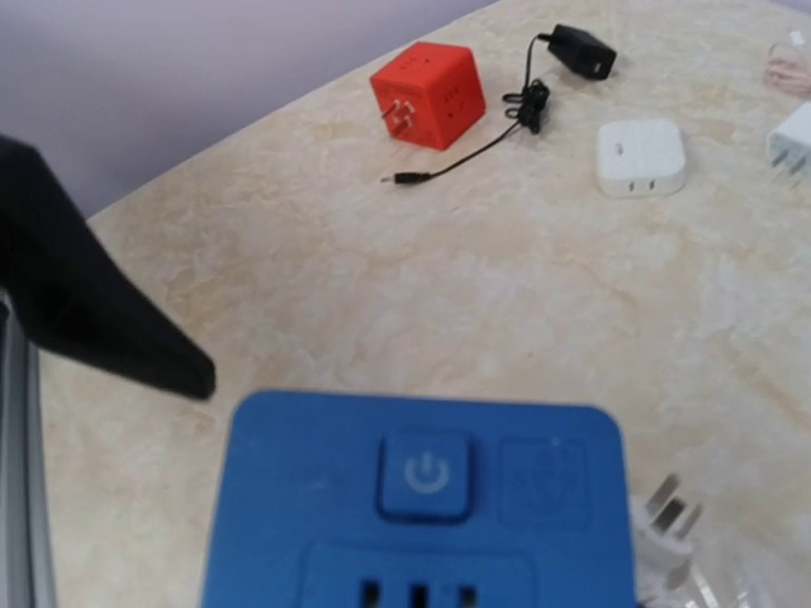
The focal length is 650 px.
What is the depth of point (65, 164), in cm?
59.9
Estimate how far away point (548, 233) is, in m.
0.396
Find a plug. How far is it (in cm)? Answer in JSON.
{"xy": [663, 528], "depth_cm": 22.9}
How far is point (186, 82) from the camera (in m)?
0.609
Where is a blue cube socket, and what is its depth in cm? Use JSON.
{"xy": [361, 500], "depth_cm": 8.9}
